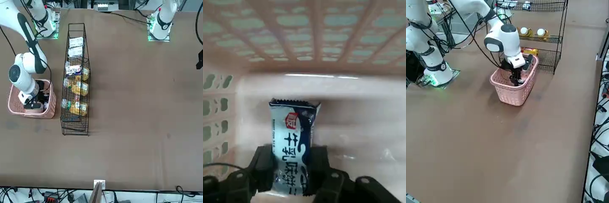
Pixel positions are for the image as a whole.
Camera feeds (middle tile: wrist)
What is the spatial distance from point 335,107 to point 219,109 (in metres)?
0.114

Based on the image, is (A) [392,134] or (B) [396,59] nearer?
(B) [396,59]

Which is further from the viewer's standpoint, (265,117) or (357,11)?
(265,117)

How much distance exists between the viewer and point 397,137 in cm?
16.8

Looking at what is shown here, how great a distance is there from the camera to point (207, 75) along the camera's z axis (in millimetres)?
128

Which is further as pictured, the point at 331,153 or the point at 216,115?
the point at 331,153

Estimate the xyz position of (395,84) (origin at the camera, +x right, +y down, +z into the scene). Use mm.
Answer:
(91, -18, 163)

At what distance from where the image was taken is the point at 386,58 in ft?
0.424

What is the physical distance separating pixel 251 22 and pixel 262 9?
13mm

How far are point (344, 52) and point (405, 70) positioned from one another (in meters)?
0.075

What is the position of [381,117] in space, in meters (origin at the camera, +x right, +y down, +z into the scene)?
(0.079, 0.017, 0.168)

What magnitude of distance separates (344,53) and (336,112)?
0.221 ft

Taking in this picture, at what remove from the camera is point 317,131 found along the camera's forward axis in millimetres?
174

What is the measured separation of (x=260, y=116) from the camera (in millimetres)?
176

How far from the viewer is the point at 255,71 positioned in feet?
0.549

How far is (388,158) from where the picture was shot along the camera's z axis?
0.171 metres

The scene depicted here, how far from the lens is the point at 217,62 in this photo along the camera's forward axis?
0.416ft
